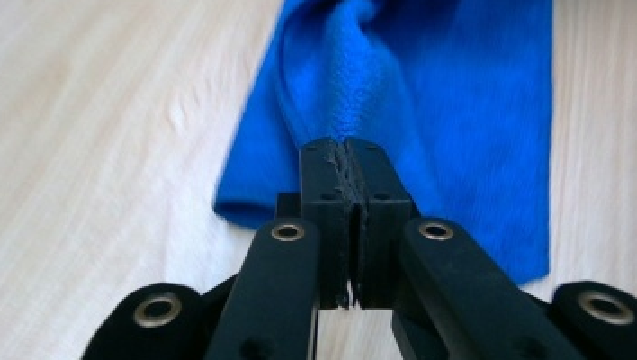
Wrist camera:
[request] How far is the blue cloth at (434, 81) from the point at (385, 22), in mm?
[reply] 38
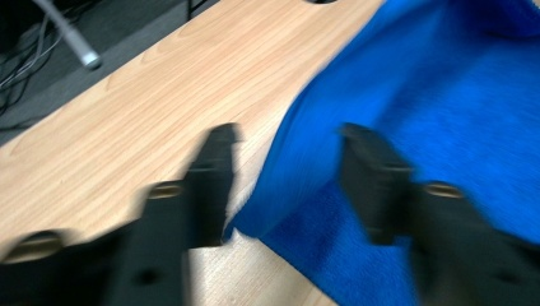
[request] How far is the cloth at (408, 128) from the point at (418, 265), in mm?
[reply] 138
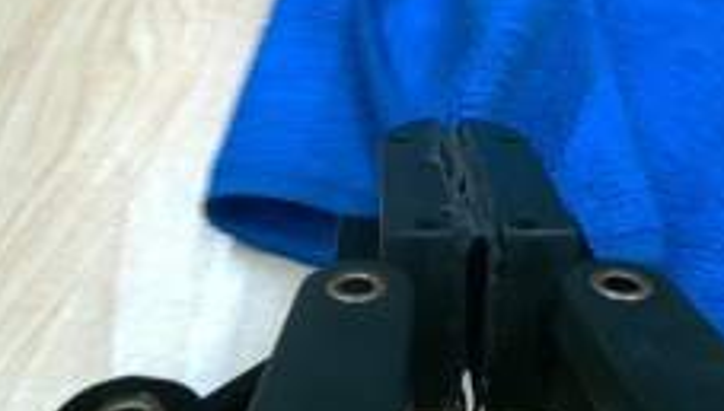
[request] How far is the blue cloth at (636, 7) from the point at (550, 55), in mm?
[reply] 38
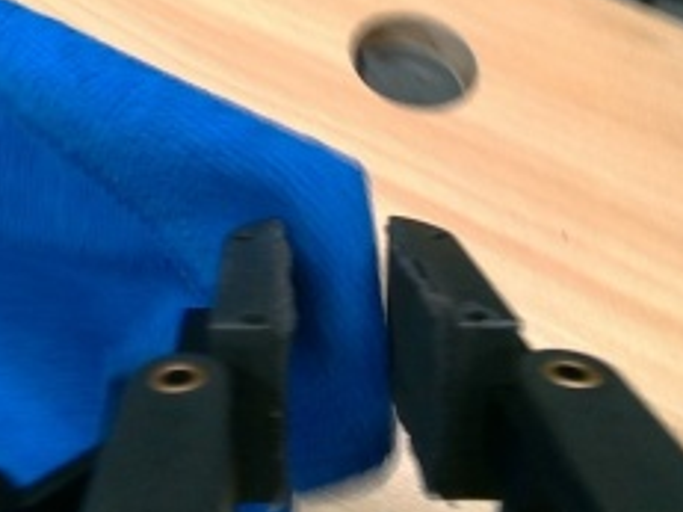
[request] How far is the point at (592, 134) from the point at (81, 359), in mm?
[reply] 194
